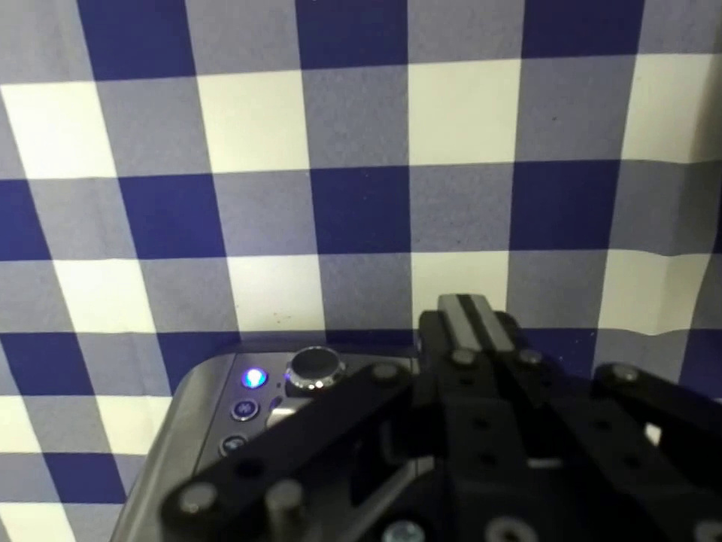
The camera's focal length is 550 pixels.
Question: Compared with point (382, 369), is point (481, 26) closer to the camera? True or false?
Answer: False

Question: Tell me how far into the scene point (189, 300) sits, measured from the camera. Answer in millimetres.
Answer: Around 269 mm.

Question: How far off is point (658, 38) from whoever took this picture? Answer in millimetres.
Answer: 203 mm or so.

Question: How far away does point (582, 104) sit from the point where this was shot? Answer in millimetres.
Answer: Depth: 216 mm.

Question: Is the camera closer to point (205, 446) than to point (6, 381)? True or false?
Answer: True

